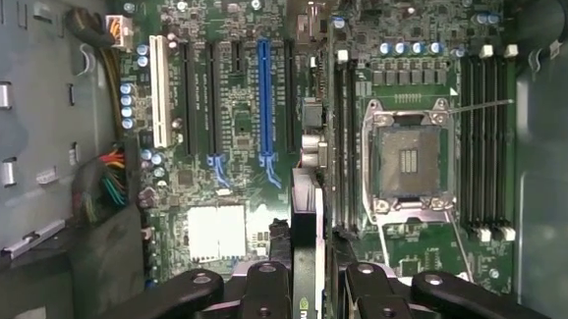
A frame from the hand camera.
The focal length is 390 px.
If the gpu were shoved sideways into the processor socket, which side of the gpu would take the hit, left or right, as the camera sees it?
Right.
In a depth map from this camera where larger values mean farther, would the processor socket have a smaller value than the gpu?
No.
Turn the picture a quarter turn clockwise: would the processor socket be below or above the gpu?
Below.
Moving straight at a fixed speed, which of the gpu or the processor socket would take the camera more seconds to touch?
The processor socket.
